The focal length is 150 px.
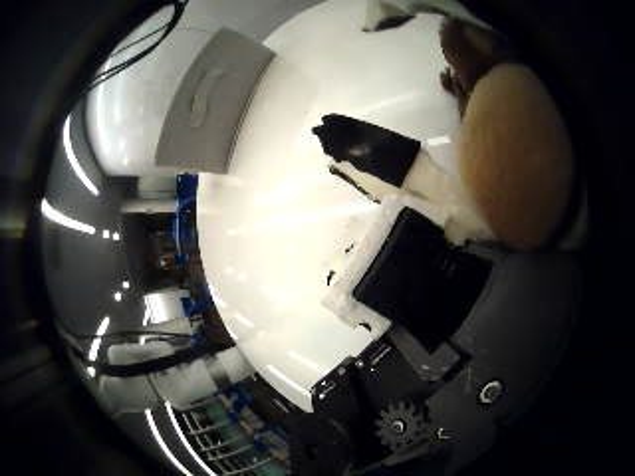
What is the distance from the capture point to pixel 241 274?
0.250 m

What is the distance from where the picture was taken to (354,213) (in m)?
0.113

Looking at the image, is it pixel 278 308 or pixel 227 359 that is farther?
pixel 227 359

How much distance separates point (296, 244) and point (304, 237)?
0.046 ft

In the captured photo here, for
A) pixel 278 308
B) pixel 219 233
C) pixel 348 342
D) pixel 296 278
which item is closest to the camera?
pixel 348 342

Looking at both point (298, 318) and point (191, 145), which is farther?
point (191, 145)

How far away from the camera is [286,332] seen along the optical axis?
0.174 meters

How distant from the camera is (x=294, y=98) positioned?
154 mm

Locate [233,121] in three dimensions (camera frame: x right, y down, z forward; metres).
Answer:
(-0.171, -0.235, 0.240)

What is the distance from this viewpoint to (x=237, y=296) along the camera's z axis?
27.3cm

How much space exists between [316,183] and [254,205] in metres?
0.115

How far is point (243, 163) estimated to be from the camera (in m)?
0.240

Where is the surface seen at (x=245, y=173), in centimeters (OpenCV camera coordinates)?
(-12.0, -10.5, 23.3)

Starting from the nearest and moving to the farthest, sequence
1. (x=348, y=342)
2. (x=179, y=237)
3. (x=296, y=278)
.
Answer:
(x=348, y=342), (x=296, y=278), (x=179, y=237)

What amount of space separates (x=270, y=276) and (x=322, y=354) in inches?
4.44

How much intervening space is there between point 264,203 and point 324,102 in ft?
0.464

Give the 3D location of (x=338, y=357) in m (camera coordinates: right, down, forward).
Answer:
(0.024, 0.126, 0.123)

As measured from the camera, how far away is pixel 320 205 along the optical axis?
13.3 centimetres

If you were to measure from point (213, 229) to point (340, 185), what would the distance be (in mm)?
381

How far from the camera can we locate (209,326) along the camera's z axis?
3.699 m

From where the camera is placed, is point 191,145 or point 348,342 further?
point 191,145

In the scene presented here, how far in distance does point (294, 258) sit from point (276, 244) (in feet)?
0.109

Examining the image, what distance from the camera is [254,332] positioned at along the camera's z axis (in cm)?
23.7
